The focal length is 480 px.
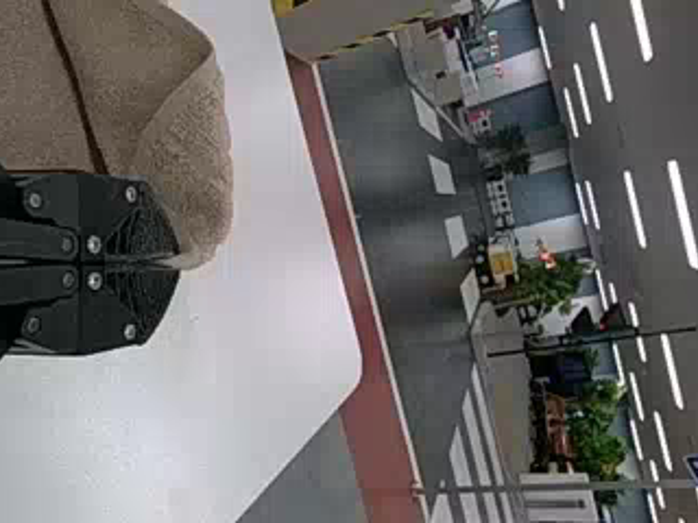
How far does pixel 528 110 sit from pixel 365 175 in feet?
37.411

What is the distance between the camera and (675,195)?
5577 millimetres

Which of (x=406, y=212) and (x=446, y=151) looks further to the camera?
(x=446, y=151)

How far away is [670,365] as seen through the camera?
7568 mm

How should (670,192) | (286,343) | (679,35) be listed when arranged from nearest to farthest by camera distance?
(286,343) → (679,35) → (670,192)

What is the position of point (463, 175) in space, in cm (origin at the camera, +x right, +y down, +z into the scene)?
(237.2, -179.1, 989.8)

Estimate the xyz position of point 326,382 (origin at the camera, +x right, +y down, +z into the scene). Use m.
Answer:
(-0.023, 0.121, 0.473)

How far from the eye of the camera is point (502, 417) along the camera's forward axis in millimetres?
7140

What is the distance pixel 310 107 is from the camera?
2922mm

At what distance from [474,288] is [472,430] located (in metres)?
3.005

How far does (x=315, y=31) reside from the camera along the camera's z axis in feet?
8.130

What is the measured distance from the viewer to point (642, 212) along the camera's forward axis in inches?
286.38

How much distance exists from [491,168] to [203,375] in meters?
14.515

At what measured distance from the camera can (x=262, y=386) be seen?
38.1cm

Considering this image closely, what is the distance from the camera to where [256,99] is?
0.475 m

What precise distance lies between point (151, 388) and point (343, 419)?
2303 millimetres

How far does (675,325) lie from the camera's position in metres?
6.915

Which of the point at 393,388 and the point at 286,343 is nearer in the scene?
the point at 286,343

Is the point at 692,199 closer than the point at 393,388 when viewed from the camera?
No

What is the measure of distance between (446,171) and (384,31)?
5.289m

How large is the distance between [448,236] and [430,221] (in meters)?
1.043

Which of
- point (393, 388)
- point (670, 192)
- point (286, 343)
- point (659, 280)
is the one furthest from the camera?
point (659, 280)

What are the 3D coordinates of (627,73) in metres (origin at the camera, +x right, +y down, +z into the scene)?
(3.713, -2.523, 6.365)
